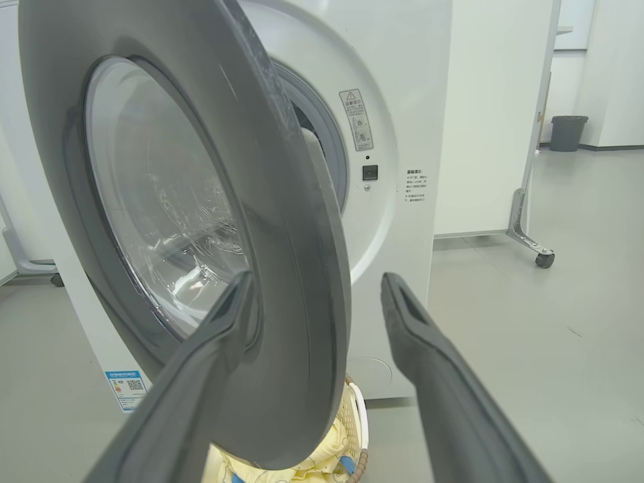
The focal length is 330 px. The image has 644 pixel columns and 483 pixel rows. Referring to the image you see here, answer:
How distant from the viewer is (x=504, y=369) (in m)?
0.716

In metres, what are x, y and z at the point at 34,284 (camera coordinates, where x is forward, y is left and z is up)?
(1.167, 1.057, -0.160)

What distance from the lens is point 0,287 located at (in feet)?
3.835

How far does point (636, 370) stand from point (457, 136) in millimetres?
753

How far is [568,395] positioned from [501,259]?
581mm

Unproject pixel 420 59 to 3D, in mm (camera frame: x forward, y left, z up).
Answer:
(390, -118, 219)

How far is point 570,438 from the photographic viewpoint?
56.5 cm

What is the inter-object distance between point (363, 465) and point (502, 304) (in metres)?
0.696

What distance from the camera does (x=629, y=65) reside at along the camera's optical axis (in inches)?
98.81

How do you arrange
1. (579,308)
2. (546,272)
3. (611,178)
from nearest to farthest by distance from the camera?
(579,308) < (546,272) < (611,178)

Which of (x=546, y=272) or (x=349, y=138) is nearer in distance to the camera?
(x=349, y=138)

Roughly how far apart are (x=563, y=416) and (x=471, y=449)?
29.30 inches

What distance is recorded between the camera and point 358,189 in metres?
0.470

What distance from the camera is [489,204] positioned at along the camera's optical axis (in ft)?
3.853

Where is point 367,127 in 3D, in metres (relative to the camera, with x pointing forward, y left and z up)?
(0.434, -0.059, 0.152)

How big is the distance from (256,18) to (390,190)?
26.9 centimetres

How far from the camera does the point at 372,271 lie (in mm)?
506

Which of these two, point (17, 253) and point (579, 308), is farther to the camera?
point (17, 253)

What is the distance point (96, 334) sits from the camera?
0.534 m

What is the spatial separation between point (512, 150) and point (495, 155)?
0.201ft

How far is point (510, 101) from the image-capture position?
3.402 feet

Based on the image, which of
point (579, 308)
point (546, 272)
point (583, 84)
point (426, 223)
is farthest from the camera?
point (583, 84)
